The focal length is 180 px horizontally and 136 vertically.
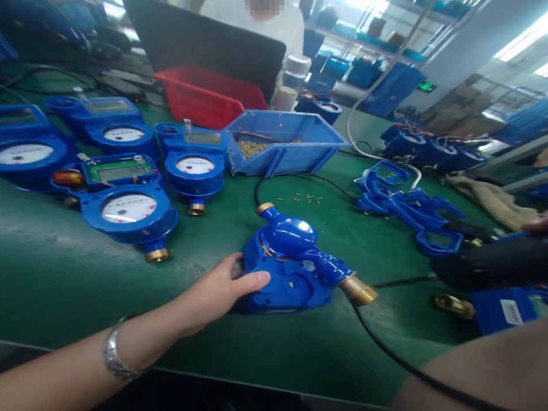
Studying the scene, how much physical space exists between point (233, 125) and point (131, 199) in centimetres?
30.7

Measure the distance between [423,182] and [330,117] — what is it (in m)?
0.448

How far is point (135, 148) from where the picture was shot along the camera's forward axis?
10.55 inches

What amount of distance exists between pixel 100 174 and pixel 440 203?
2.408 ft

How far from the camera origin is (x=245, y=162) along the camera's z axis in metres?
0.355

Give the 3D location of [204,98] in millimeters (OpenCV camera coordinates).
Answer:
(-159, -325, 403)

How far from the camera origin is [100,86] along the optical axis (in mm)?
455

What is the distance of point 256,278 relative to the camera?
0.590ft

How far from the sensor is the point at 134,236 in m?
0.227

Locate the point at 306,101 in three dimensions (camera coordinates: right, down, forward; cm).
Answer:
(10.1, -44.5, 59.3)

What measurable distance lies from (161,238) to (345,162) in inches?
22.76

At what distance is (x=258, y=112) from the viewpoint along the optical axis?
0.397 m

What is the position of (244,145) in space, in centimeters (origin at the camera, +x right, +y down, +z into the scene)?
(-7.5, -19.7, 44.5)

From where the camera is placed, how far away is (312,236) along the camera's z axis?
0.249 m

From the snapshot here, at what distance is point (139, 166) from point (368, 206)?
43.6 centimetres

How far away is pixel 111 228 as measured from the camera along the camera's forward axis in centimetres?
18.1

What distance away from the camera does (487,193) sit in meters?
0.620
